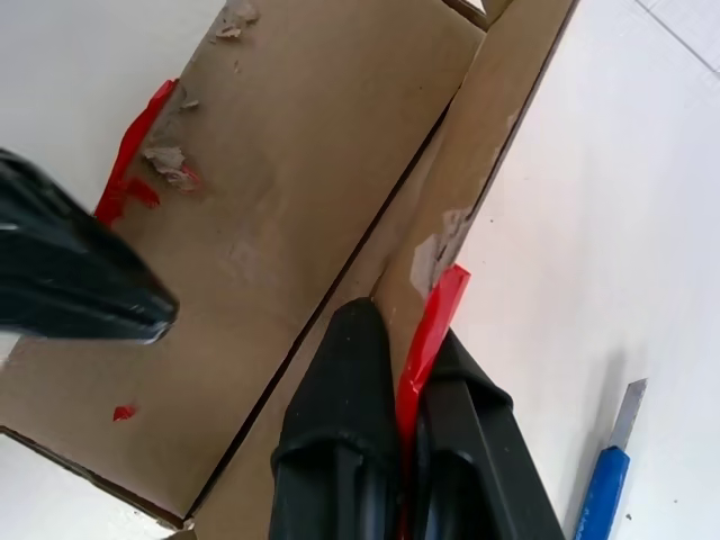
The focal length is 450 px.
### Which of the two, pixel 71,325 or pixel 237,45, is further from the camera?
pixel 237,45

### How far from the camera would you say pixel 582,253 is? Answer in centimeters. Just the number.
21.3

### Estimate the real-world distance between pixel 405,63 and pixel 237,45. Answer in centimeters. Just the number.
4.8

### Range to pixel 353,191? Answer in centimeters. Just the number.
12.5

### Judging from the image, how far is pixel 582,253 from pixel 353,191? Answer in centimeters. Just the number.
14.3

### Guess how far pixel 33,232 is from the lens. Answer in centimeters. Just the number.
7.4

